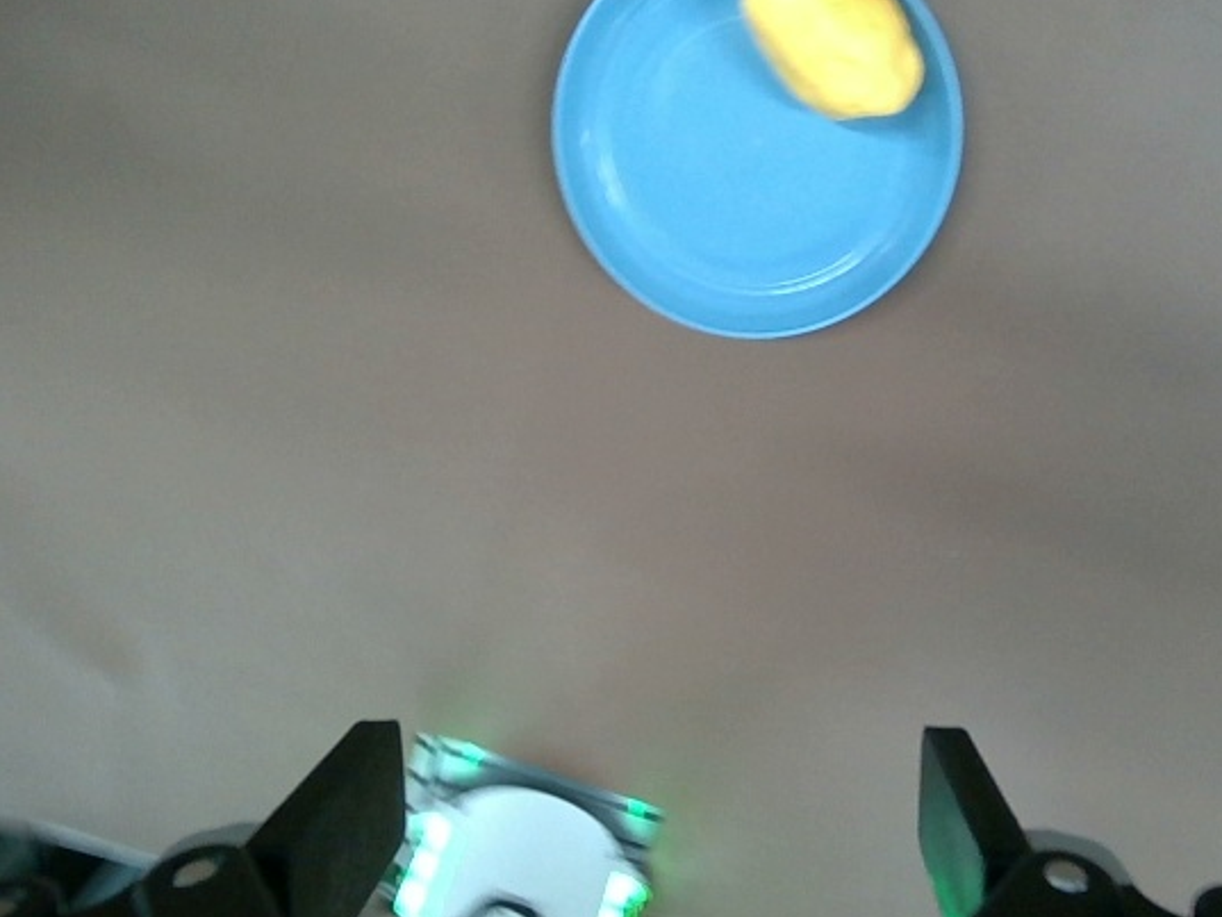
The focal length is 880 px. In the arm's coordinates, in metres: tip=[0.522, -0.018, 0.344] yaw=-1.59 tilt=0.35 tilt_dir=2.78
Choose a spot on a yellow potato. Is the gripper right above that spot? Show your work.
Yellow potato: at (822, 17)
Where the gripper would land: (777, 262)
Gap right in the image: about 0.021 m
Gap up in the image: about 0.120 m
Image right, in the arm's axes = (cos(yaw), sin(yaw)) = (cos(-1.59), sin(-1.59)) = (-0.019, -1.000)
Image up, in the arm's axes = (-sin(yaw), cos(yaw)) = (1.000, -0.019)
Move = gap right * image right + gap up * image up = 0.021 * (-0.019, -1.000) + 0.120 * (1.000, -0.019) = (0.120, -0.023) m
New position = tip + move = (0.522, -0.018) + (0.120, -0.023) = (0.642, -0.041) m
Distance to move = sqrt(0.120^2 + (-0.023)^2) = 0.122 m
Lined up (within 0.02 m)? 0.122 >= 0.02, so no
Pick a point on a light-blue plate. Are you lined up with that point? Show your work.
Light-blue plate: at (756, 217)
Where the gripper would land: (777, 262)
Gap right in the image: about -0.011 m
Gap up in the image: about 0.024 m
Image right, in the arm's axes = (cos(yaw), sin(yaw)) = (cos(-1.59), sin(-1.59)) = (-0.019, -1.000)
Image up, in the arm's axes = (-sin(yaw), cos(yaw)) = (1.000, -0.019)
Move = gap right * image right + gap up * image up = -0.011 * (-0.019, -1.000) + 0.024 * (1.000, -0.019) = (0.024, 0.011) m
New position = tip + move = (0.522, -0.018) + (0.024, 0.011) = (0.546, -0.007) m
Distance to move = sqrt(0.024^2 + 0.011^2) = 0.026 m
Lined up (within 0.02 m)? 0.026 >= 0.02, so no
